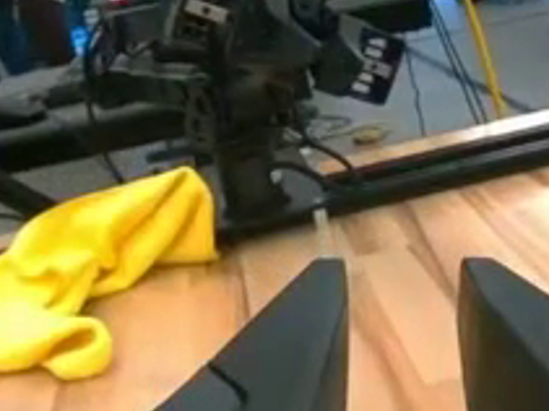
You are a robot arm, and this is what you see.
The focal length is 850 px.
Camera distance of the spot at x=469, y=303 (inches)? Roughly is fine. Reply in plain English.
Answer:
In camera coordinates, the spot at x=469, y=303 has a depth of 4in.
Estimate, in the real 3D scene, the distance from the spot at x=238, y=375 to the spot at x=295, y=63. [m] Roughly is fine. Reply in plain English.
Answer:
The 3D distance between the spot at x=238, y=375 and the spot at x=295, y=63 comes to 0.52m.
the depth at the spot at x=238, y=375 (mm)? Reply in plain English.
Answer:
The range from the camera to the spot at x=238, y=375 is 74mm.
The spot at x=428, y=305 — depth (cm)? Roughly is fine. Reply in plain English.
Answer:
Seen from the camera, the spot at x=428, y=305 lies at a depth of 59cm.
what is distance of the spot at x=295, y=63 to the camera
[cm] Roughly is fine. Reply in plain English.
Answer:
The depth of the spot at x=295, y=63 is 59cm.
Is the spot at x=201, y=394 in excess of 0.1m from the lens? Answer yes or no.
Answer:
no
